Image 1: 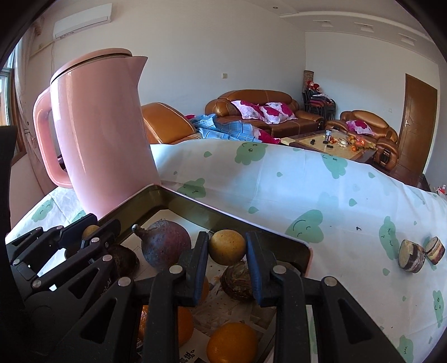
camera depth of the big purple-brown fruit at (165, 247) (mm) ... 133
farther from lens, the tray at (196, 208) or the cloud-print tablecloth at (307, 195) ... cloud-print tablecloth
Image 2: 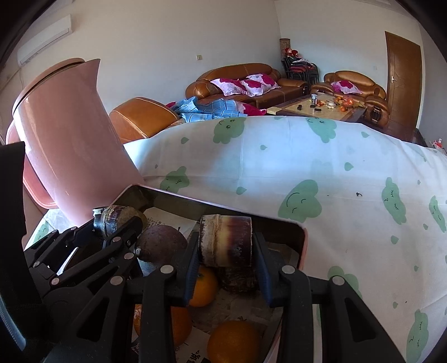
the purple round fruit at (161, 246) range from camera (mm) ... 126
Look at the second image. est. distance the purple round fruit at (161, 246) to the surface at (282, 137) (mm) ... 190
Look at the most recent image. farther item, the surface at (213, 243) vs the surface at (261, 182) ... surface at (261, 182)
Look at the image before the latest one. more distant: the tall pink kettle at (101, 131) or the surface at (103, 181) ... surface at (103, 181)
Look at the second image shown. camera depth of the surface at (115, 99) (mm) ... 1570
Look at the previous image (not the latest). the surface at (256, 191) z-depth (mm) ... 243
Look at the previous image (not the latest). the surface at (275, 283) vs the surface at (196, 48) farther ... surface at (196, 48)
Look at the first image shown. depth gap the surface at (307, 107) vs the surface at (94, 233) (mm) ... 3105
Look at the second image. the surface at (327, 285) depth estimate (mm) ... 62
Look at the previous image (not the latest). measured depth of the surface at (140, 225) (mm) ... 206
